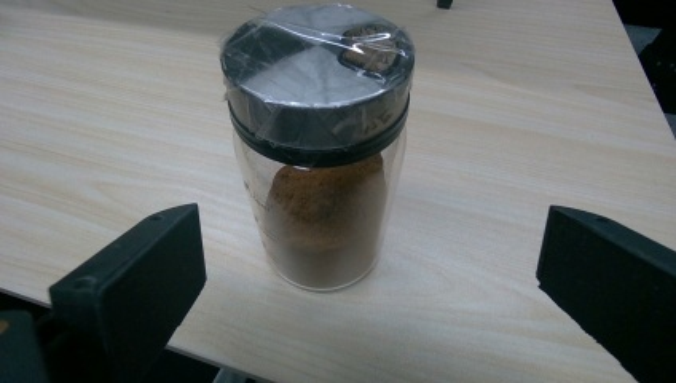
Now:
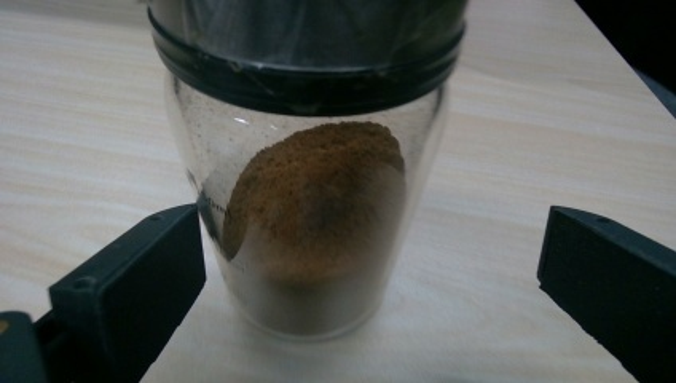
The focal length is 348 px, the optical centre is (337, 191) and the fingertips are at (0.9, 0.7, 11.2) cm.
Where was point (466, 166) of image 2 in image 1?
[458, 167]
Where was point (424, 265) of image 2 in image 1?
[409, 245]
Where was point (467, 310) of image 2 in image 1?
[436, 282]
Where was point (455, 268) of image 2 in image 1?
[432, 250]
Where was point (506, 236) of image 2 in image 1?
[480, 227]
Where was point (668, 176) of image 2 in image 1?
[641, 183]
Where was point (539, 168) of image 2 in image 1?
[523, 170]
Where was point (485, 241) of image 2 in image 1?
[461, 230]
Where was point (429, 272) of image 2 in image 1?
[412, 250]
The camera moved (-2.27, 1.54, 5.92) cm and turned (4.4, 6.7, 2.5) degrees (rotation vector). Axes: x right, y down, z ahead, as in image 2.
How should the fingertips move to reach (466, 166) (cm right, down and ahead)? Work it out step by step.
Match in image 1: (458, 167)
Lens distortion: small
Corrected for the turn = (458, 167) rotated by (-4.4, -6.7, -2.5) degrees = (413, 190)
Shift in x = 413 − 466 = -53 px
Pixels from centre = 413 − 337 = 76 px
Depth = (focal length × move right − pixels from centre × move ahead) ÷ shift = (348 × (-2.27) − 76 × 5.92) ÷ (-53) = (-789.96 − 449.92) ÷ (-53) = -1239.88 ÷ (-53) = 23.4 cm
Right of the camera = (x − centre x) × depth ÷ focal length = (466 − 337) × 23.4 ÷ 348 = 8.7 cm
Down from the camera = (y − centre y) × depth ÷ focal length = (166 − 191) × 23.4 ÷ 348 = -1.7 cm
Offset = (right, down, depth) − fingertips = (8.7, -1.7, 23.4) − (0.9, 0.7, 11.2) = (7.8, -2.4, 12.2) cm
Between the fingers? no
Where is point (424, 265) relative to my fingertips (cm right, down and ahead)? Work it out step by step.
Match in image 1: (409, 245)
Lens distortion: small
Corrected for the turn = (409, 245) rotated by (-4.4, -6.7, -2.5) degrees = (371, 269)
Shift in x = 371 − 424 = -53 px
Pixels from centre = 371 − 337 = 34 px
Depth = (focal length × move right − pixels from centre × move ahead) ÷ shift = (348 × (-2.27) − 34 × 5.92) ÷ (-53) = (-789.96 − 201.28) ÷ (-53) = -991.24 ÷ (-53) = 18.7 cm
Right of the camera = (x − centre x) × depth ÷ focal length = (424 − 337) × 18.7 ÷ 348 = 4.7 cm
Down from the camera = (y − centre y) × depth ÷ focal length = (265 − 191) × 18.7 ÷ 348 = 4.0 cm
Offset = (right, down, depth) − fingertips = (4.7, 4.0, 18.7) − (0.9, 0.7, 11.2) = (3.8, 3.3, 7.5) cm
Between the fingers? no
